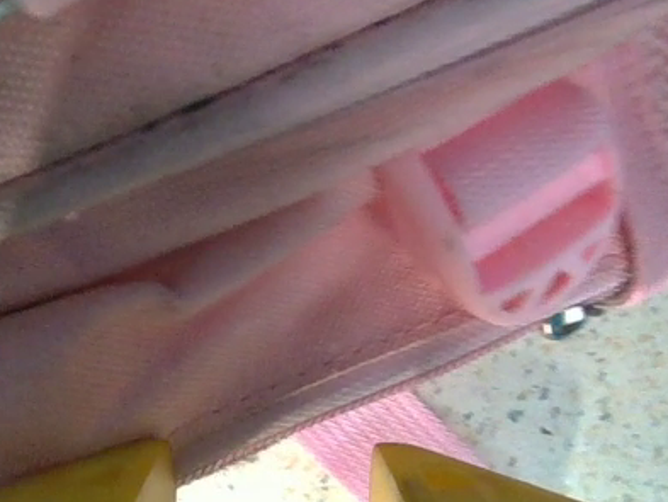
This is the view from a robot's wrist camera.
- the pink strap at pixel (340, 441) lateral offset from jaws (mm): right by 15
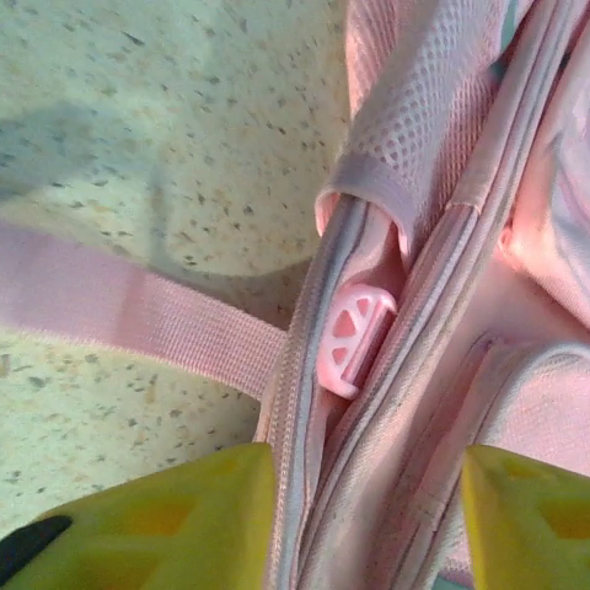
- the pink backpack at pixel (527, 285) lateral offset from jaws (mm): right by 59
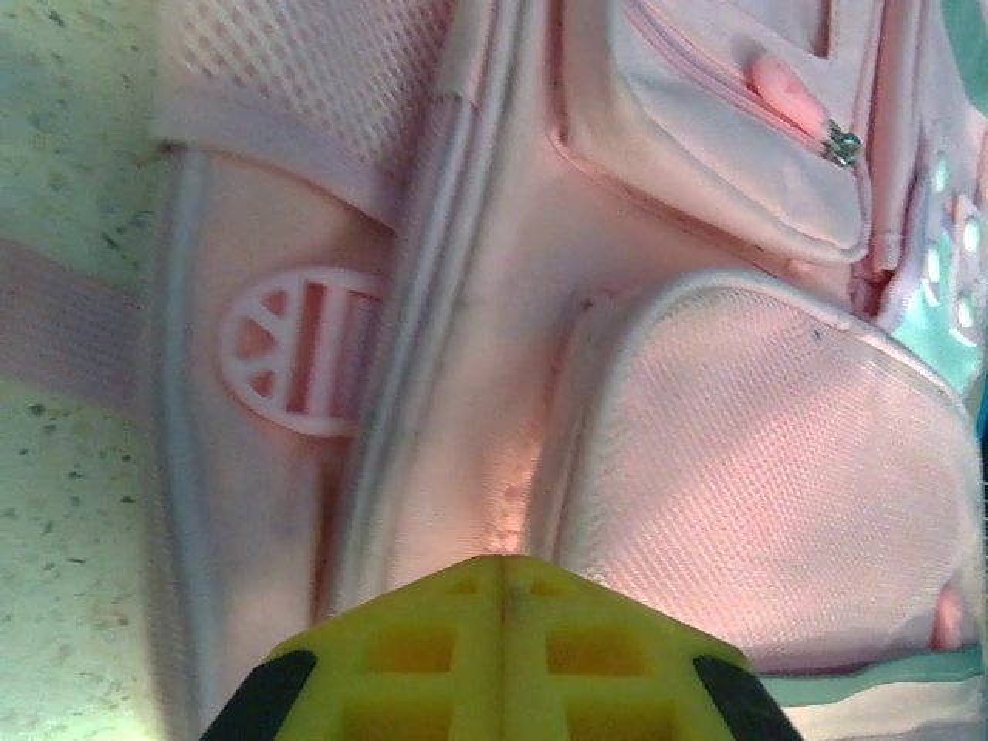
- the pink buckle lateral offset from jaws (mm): left by 39
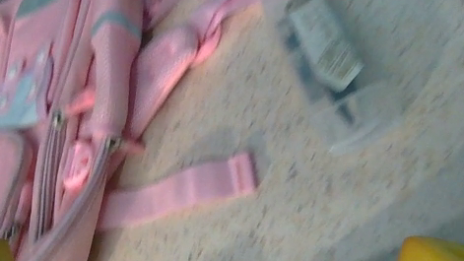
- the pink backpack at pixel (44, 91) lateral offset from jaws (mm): left by 131
